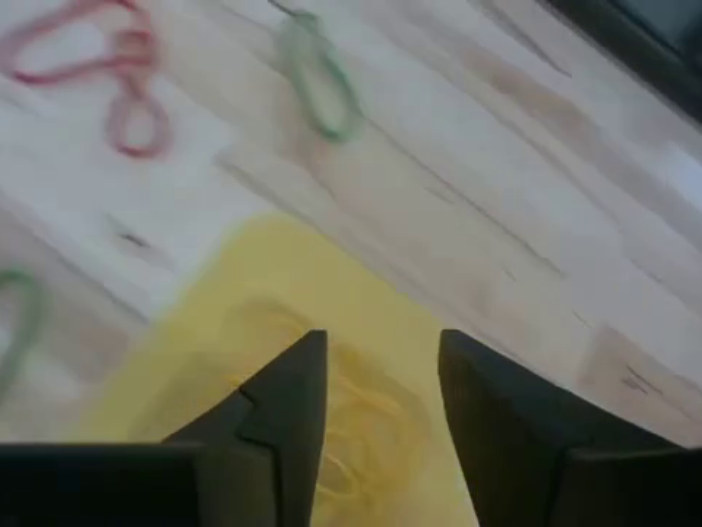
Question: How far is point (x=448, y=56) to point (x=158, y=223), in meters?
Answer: Roughly 0.197 meters.

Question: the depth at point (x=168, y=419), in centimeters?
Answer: Somewhere near 19.0 centimeters.

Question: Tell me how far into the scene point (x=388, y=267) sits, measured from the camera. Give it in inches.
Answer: Roughly 9.4 inches from the viewpoint.

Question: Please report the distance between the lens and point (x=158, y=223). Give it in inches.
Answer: It's roughly 8.3 inches from the lens.

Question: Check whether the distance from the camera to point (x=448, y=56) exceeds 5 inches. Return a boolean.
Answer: True

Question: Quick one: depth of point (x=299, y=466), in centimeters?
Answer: 7.3 centimeters or so.

